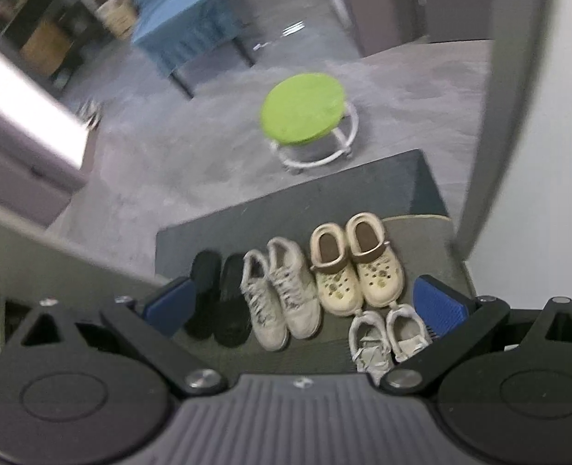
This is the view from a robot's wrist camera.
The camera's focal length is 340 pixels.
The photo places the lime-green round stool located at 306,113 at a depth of 36.4 inches.
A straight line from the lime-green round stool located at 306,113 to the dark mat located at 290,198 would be 10.5 inches long.
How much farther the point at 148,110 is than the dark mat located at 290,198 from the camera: 18.8 inches.
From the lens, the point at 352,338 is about 30.9 inches away.
